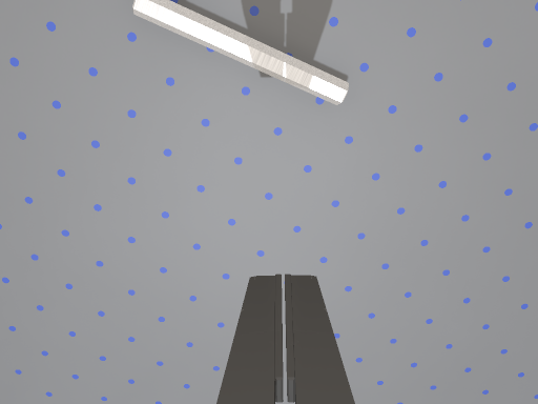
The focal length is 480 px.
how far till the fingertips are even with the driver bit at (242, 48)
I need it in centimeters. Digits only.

8.0

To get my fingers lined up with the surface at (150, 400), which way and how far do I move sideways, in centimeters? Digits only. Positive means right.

-7.1

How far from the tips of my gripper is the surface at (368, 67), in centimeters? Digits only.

10.2

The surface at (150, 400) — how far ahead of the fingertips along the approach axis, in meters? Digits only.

0.083

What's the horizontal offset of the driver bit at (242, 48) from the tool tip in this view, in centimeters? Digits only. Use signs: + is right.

-1.5

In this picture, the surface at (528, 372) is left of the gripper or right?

right

